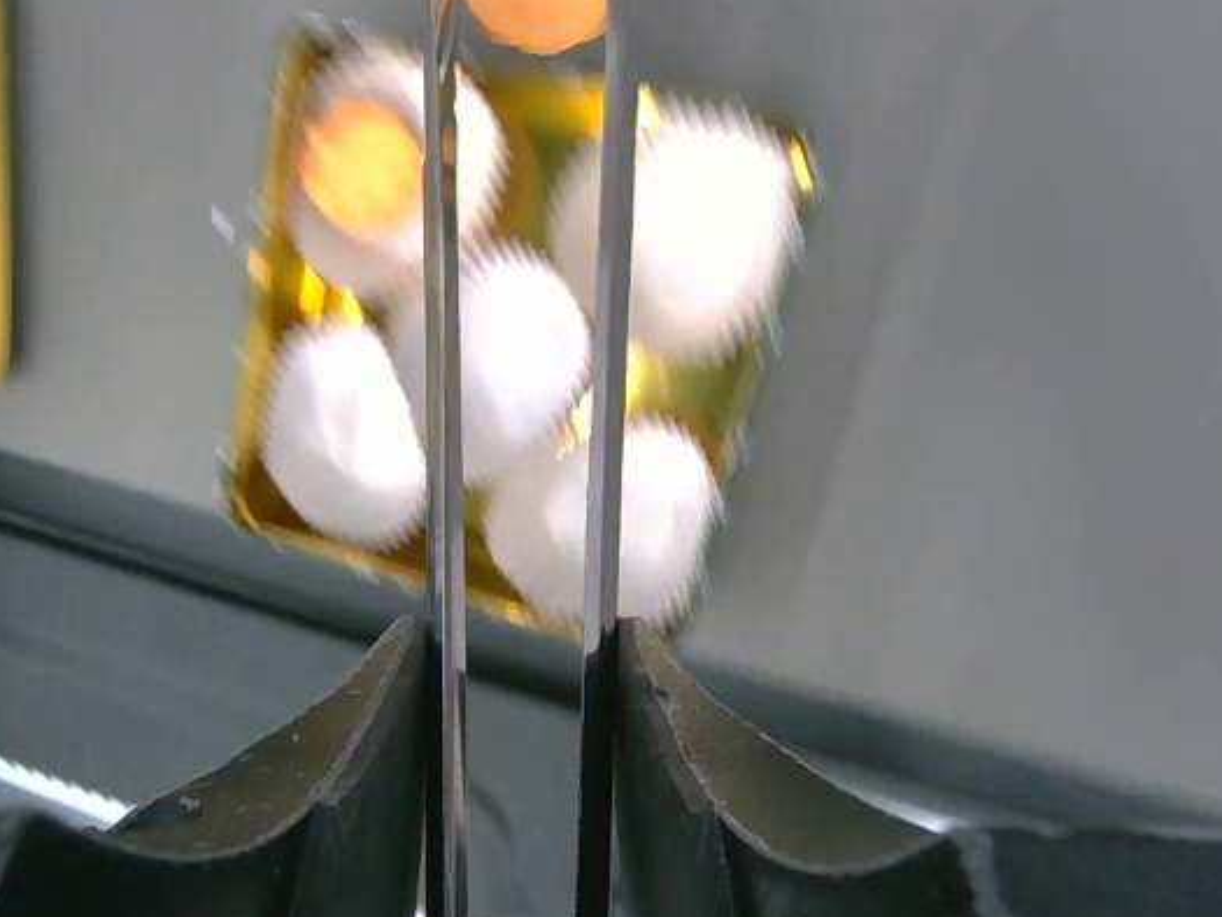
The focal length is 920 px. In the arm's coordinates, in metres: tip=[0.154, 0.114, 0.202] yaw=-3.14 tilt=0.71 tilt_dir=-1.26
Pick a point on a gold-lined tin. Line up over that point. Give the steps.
Gold-lined tin: pixel (550, 115)
Going straight down, the gripper lands at: (657, 470)
Offset right in the picture: about -0.038 m
Offset up in the picture: about 0.116 m
Picture right, in the arm's axes = (cos(yaw), sin(yaw)) = (cos(-3.14), sin(-3.14)) = (-1.000, -0.002)
Picture up, in the arm's axes = (-sin(yaw), cos(yaw)) = (0.002, -1.000)
Move = offset right * picture right + offset up * picture up = -0.038 * (-1.000, -0.002) + 0.116 * (0.002, -1.000) = (0.038, -0.116) m
Target = tip + move = (0.154, 0.114) + (0.038, -0.116) = (0.192, -0.002) m
Distance to move = sqrt(0.038^2 + (-0.116)^2) = 0.122 m
Lined up to begin with (within 0.02 m)? 0.122 >= 0.02, so no
